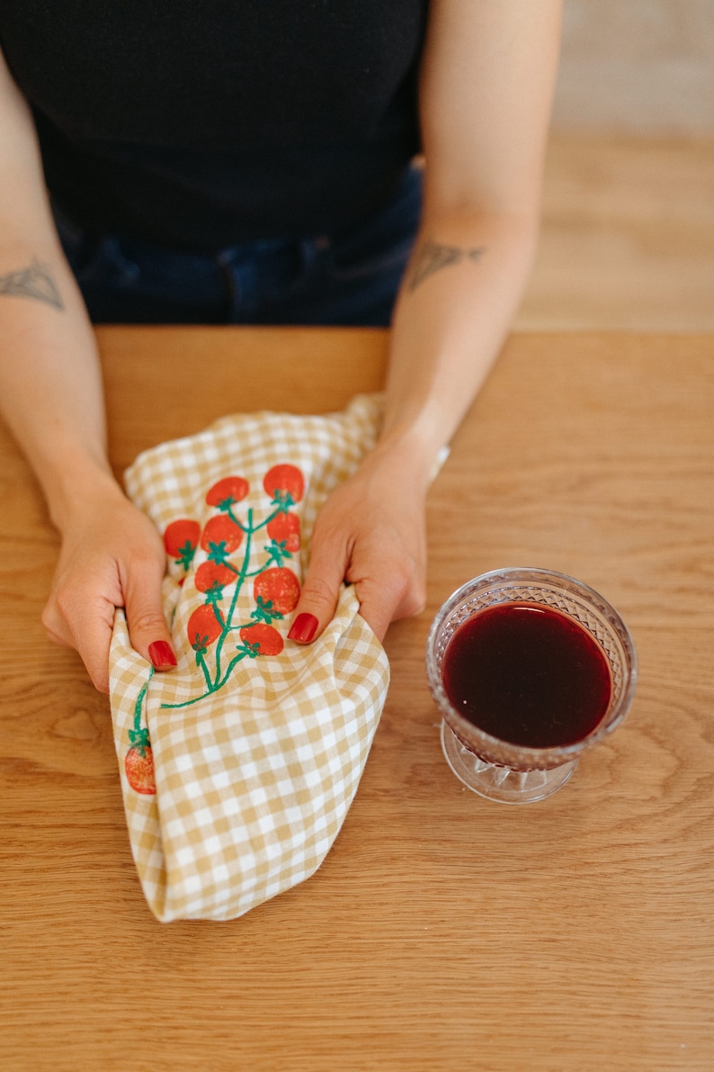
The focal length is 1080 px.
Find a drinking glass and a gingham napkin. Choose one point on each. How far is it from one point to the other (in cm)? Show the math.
Drinking glass: at (504, 756), depth: about 47.6 cm
Gingham napkin: at (239, 670), depth: about 51.3 cm
Difference in the image plane: about 12.5 cm
Depth difference = 51.3 - 47.6 = 3.7 cm
Total distance = sqrt(difference in the image plane^2 + depth difference^2) = sqrt(12.5^2 + 3.7^2) = 13.0 cm
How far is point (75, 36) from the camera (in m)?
0.586
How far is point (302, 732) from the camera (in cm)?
48.6
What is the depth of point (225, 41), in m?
0.603
